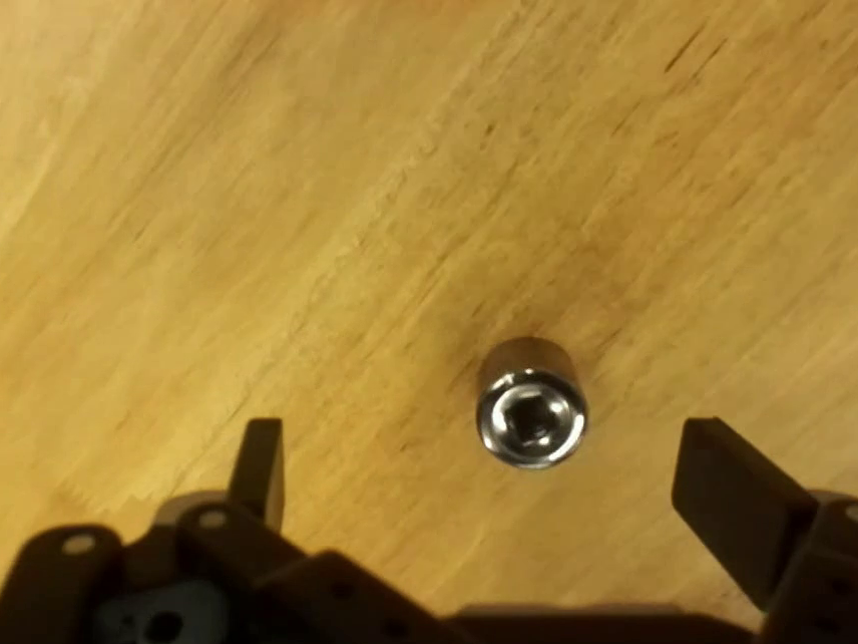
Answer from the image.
estimated width of the coppery-gold metal cylinder at (532,411) (centimeters): 3
sensor-to-coppery-gold metal cylinder at (532,411) distance (centimeters): 19
